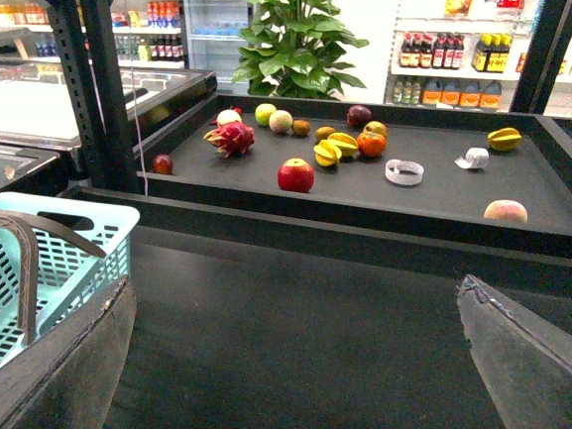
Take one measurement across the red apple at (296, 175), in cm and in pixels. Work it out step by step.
True size: about 9.0 cm
Edge pixels: (278, 175), (313, 175)
Size in the image = 313 - 278 = 35 px
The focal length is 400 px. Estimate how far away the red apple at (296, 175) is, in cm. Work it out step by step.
Depth = focal length * true size / size in the image = 400 * 9.0 / 35 = 102.9 cm
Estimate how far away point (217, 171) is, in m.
1.13
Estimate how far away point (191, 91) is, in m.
1.50
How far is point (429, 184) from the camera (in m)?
1.04
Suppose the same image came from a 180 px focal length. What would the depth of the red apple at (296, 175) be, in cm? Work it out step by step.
Depth = focal length * true size / size in the image = 180 * 9.0 / 35 = 46.3 cm
